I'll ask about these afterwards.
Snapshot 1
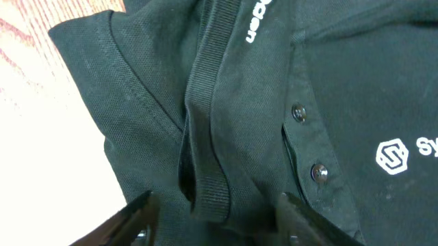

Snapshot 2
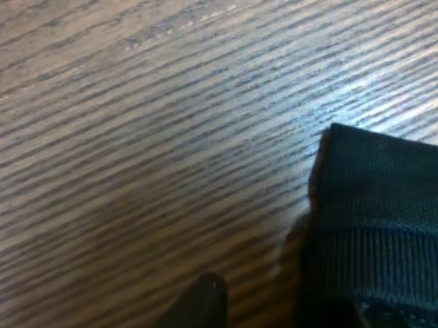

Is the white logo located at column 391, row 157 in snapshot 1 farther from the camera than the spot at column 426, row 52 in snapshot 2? yes
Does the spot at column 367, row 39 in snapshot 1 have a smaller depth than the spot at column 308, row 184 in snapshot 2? no
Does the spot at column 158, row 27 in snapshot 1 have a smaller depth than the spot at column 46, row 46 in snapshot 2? yes
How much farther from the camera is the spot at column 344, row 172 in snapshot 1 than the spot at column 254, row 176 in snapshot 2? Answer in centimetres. 2.2
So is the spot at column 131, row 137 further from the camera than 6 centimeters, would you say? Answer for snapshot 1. yes
